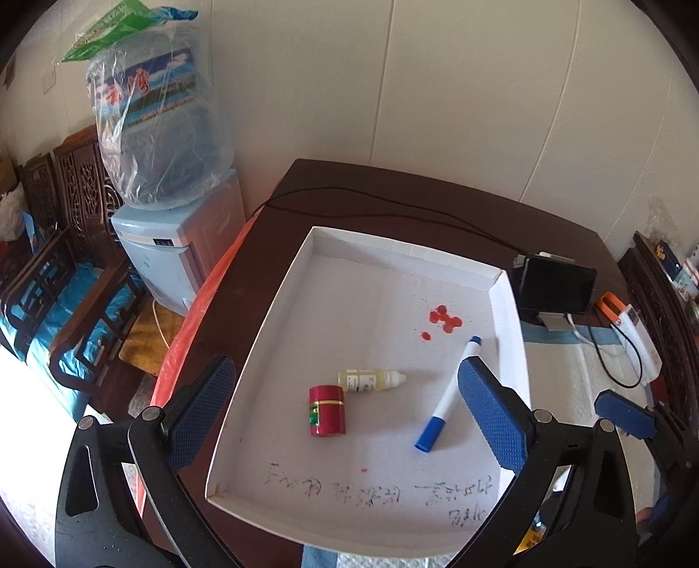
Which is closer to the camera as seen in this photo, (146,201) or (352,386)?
(352,386)

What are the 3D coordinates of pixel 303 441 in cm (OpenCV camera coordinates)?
(-3.6, 13.0, 19.7)

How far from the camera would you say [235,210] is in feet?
2.044

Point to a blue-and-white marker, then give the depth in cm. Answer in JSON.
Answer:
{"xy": [450, 393], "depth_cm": 22.2}

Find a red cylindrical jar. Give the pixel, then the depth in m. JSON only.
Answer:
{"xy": [328, 417], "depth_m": 0.188}

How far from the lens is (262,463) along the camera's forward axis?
178 millimetres

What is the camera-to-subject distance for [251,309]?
0.280 metres

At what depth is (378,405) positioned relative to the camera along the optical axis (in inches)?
8.77

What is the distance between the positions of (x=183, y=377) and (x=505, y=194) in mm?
713

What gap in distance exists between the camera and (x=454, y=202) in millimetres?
463

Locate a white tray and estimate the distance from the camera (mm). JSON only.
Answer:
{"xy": [509, 315], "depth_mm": 266}

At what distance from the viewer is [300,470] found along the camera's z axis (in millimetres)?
179

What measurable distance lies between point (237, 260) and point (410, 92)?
454 millimetres

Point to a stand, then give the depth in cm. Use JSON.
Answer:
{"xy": [555, 290], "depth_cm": 28.1}

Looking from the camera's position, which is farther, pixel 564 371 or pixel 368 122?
pixel 368 122

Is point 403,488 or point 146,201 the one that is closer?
point 403,488

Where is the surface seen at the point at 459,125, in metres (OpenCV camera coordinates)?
(0.237, -0.335, 0.457)

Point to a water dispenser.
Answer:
(176, 213)

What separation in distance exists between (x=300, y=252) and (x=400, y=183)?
11.83 inches

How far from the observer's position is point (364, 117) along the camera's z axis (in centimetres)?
48.4

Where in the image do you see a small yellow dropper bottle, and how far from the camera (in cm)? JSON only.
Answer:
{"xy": [371, 379], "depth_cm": 22.4}

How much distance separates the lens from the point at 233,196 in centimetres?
59.3

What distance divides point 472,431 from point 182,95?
633 millimetres
